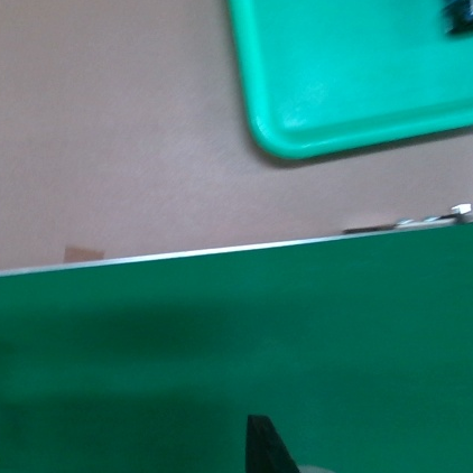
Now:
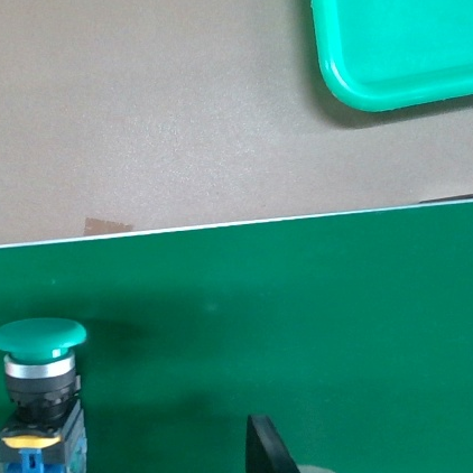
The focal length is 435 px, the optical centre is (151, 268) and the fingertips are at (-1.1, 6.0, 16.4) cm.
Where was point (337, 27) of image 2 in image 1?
[263, 91]
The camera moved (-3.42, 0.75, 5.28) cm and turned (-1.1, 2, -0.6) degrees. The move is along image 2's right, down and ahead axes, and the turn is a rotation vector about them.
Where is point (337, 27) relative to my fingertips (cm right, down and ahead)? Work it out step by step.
Match in image 1: (263, 91)
Lens distortion: small
Corrected for the turn = (263, 91) rotated by (1.1, -2, 0.6) degrees = (250, 84)
Disparity in x = 250 - 337 = -87 px
Pixels from centre = 250 - 151 = 99 px
Depth = (focal length · move right - pixels from centre · move ahead) / disparity = (435 · (-3.42) - 99 · 5.28) / (-87) = (-1487.7 - 522.72) / (-87) = -2010.42 / (-87) = 23.1 cm
Right of the camera ≈ 10.0 cm
Down from the camera ≈ -13.0 cm
Offset = (right, down, depth) - fingertips = (10.0, -13.0, 23.1) - (-1.1, 6.0, 16.4) = (11.1, -19.0, 6.7) cm
Between the fingers? no
